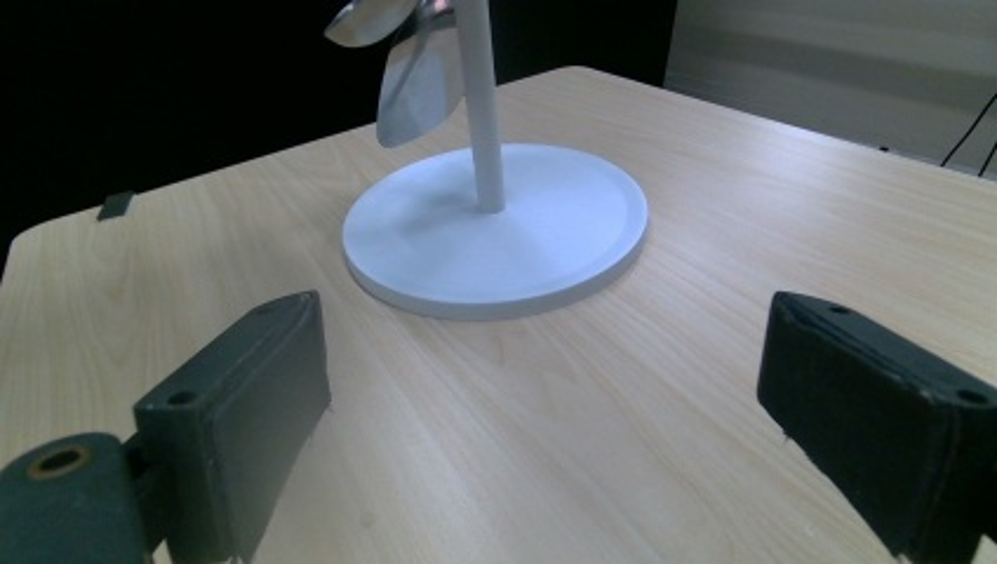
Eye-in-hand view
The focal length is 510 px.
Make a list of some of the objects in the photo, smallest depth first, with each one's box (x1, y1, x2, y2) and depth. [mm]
- metal spoon: [376, 0, 463, 148]; 327 mm
- white mug tree stand: [343, 0, 647, 320]; 333 mm

